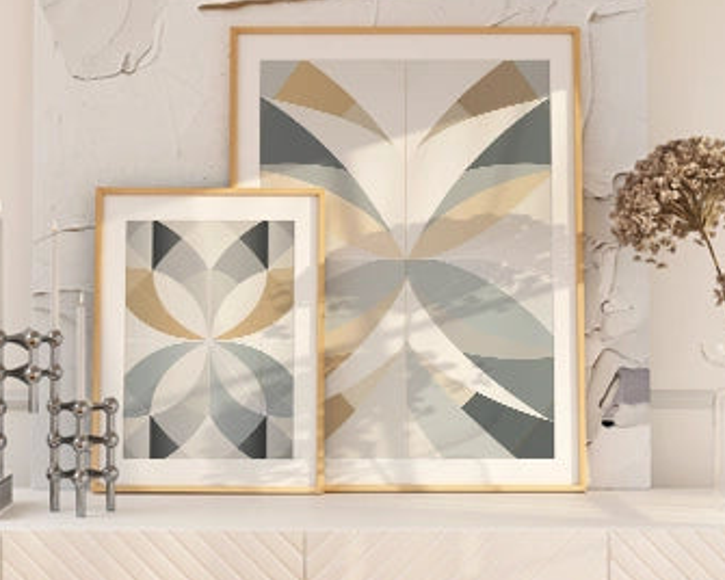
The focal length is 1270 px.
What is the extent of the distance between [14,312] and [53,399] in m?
0.34

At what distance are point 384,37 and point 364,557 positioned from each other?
984mm

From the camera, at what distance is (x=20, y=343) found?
2092mm

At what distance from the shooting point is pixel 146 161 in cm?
236

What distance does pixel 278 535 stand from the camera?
6.34 feet

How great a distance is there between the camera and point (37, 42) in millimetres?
2349

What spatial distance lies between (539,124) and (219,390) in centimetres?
77

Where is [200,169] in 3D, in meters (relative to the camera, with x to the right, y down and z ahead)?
(-0.30, -0.23, 2.37)

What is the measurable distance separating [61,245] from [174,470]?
0.47m

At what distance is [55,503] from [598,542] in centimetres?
88

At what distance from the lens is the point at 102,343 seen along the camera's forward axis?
2.29 m

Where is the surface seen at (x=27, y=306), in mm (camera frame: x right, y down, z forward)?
(-636, 31, 2381)

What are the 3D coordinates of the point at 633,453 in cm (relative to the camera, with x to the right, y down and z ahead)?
(50, 30, 237)

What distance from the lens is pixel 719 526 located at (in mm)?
1998

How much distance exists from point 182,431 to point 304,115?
2.06ft

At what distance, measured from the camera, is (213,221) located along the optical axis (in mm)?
2333

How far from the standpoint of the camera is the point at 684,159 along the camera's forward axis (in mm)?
2171

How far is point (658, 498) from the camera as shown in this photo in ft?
7.47
